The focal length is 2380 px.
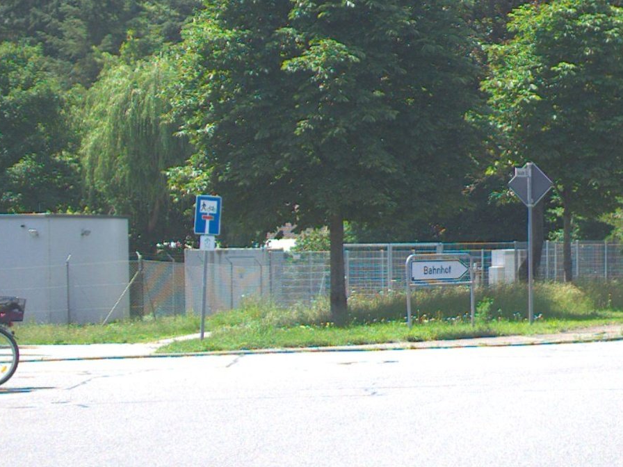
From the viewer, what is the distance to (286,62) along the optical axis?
150 feet

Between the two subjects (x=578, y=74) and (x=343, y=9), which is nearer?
(x=343, y=9)

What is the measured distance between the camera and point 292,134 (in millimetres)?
46395

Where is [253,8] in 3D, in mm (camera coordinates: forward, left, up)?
(46722, 1130, 4358)

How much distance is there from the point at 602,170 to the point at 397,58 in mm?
6741

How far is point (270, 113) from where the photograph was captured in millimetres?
45812

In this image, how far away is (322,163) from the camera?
151ft

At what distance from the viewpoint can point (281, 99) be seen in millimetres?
45448

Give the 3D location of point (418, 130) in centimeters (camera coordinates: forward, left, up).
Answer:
(4623, -207, 198)

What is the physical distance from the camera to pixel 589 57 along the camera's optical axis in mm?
50970

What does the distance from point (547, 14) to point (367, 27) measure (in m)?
7.41

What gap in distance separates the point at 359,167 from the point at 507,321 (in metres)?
7.02

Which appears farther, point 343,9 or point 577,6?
point 577,6

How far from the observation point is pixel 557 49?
50942mm

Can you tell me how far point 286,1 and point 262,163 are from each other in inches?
129

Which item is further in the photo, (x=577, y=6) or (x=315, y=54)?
(x=577, y=6)

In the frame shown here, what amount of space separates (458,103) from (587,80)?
13.8 feet

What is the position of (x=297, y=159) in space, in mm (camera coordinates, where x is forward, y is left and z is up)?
(45675, 260, 1403)

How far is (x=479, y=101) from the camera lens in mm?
47191

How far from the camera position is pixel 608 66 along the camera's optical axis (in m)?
50.3

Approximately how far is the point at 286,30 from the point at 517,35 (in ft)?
41.6
